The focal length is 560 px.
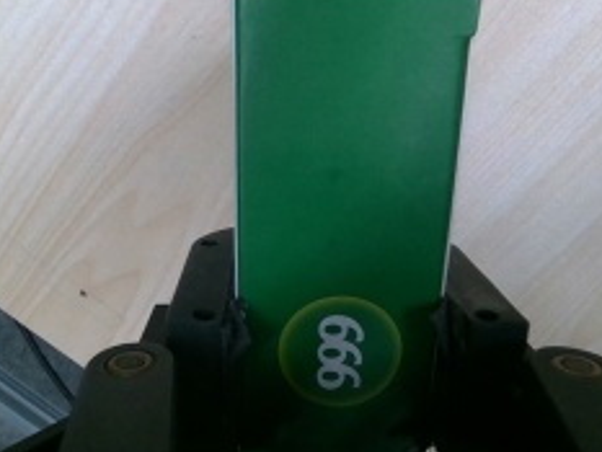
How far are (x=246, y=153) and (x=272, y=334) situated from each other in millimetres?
28

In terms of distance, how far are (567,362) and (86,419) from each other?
0.061 m

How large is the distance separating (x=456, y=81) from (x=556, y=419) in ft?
0.144

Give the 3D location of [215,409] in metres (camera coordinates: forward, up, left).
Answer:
(0.079, -0.026, 0.012)

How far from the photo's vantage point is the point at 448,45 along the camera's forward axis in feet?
0.247

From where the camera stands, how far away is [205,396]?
0.259 feet

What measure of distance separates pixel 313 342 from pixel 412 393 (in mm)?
18

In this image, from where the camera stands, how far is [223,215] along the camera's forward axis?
23.6 centimetres

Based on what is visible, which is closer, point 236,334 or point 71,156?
point 236,334

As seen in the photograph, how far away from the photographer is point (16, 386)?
103.3cm

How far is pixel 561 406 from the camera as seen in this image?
2.57 inches

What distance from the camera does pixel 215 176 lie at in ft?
0.759

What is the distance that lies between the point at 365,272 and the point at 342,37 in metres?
0.033

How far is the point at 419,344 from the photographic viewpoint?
8.6cm

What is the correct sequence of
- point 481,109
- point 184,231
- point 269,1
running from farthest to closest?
point 184,231 → point 481,109 → point 269,1

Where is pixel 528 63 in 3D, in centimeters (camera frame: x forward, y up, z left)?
(21.3, 6.0, -8.3)

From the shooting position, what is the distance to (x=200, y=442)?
0.081 m

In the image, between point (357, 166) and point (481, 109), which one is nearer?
point (357, 166)

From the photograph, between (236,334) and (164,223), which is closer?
(236,334)

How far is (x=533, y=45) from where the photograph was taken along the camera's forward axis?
211mm

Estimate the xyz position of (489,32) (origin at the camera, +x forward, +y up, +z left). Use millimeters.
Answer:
(210, 70, -68)

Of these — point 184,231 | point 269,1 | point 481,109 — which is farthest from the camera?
point 184,231

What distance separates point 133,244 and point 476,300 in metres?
0.186
